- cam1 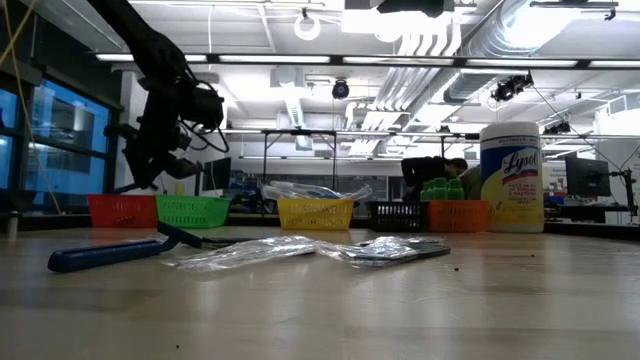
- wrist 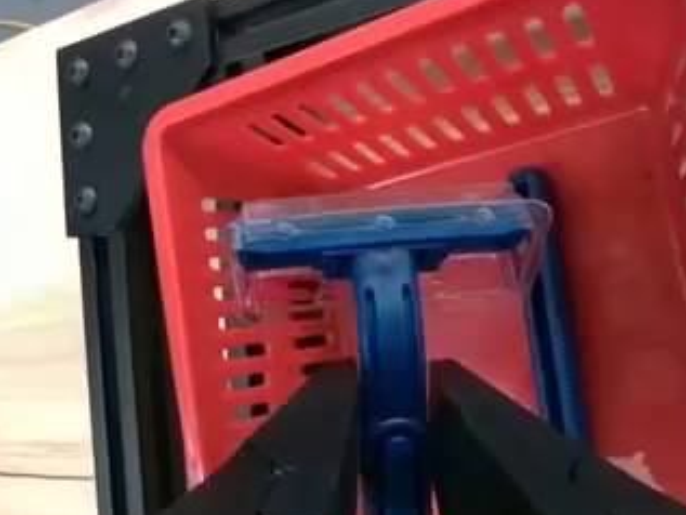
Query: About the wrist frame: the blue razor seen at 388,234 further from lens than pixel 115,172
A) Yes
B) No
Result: B
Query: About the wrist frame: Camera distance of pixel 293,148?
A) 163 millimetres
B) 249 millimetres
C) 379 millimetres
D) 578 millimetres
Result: A
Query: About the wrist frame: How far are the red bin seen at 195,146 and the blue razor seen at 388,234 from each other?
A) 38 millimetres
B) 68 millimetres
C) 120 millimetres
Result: B
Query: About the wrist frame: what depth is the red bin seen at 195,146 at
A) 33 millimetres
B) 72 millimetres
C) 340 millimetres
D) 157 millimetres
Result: D
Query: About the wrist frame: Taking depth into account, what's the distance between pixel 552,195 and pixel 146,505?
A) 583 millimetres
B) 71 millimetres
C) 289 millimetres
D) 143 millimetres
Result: D
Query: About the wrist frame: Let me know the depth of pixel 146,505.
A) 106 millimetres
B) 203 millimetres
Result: B
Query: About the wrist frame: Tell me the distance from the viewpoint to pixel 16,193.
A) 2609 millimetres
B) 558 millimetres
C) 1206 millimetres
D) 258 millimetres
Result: D
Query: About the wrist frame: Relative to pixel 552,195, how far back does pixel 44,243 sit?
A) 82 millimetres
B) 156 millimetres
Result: A
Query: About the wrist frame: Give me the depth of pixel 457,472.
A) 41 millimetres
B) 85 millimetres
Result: B
